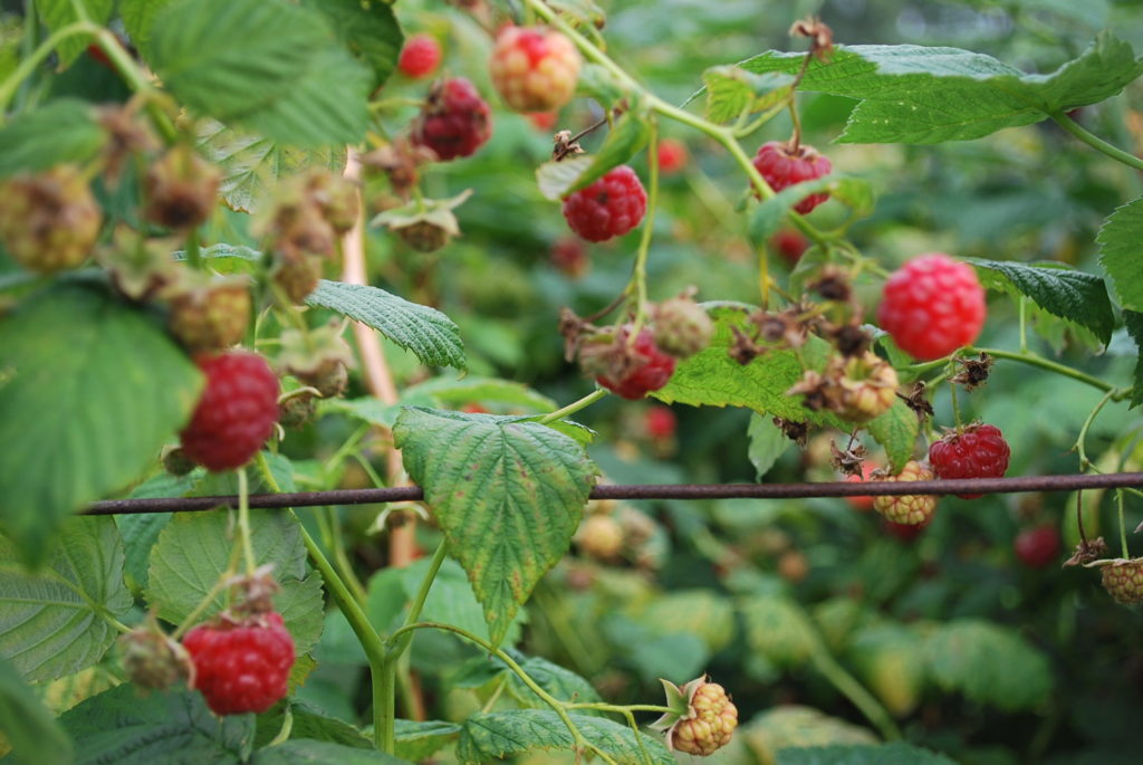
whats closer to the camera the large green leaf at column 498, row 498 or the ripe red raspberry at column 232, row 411 the ripe red raspberry
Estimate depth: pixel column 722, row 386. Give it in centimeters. 34.9 centimeters
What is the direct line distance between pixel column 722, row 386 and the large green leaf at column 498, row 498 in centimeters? 5.7 centimeters
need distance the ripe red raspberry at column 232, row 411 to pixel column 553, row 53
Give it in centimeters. 8.2 centimeters
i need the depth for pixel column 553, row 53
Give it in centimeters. 27.6 centimeters
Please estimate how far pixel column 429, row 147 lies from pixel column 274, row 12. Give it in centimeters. 4.3 centimeters
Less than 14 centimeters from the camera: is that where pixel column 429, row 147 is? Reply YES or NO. NO
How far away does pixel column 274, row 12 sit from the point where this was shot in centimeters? 26.7 centimeters
